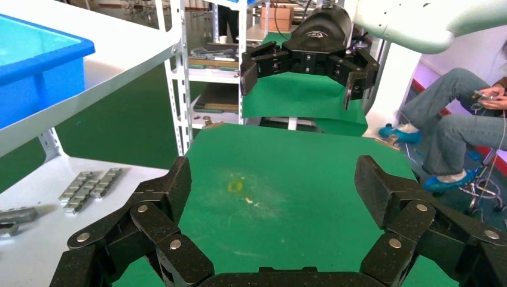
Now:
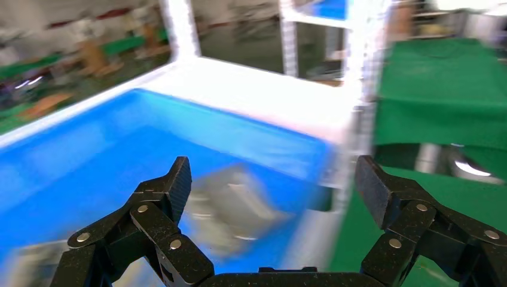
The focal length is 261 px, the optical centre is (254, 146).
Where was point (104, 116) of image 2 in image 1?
out of view
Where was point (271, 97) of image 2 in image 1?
[90, 32]
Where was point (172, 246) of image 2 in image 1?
on the gripper
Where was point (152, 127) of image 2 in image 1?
out of view
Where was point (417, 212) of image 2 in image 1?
on the gripper
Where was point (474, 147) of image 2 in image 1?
[322, 119]
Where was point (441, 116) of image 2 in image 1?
[297, 91]
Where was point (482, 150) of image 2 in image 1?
[327, 121]
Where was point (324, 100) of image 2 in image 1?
[147, 38]
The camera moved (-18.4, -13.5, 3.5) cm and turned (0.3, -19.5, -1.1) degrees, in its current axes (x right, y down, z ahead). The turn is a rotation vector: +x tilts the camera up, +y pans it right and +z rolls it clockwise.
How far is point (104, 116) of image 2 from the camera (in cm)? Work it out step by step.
Same point in image 1: out of view, so can't triangulate
Estimated depth ≈ 50.5 cm
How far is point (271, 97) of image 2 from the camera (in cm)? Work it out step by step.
Same point in image 1: (90, 32)
Lens distortion: small
With the camera's turn undone = (90, 32) rotated by (-0.3, 19.5, 1.1) degrees = (197, 47)
Parallax in x = 197 - 271 = -74 px
Pixels from centre = 197 - 254 = -57 px
Depth = (focal length * move right - pixels from centre * move ahead) / parallax = (261 * (-18.4) - (-57) * 3.5) / (-74) = (-4802.4 - (-199.5)) / (-74) = -4602.9 / (-74) = 62.2 cm
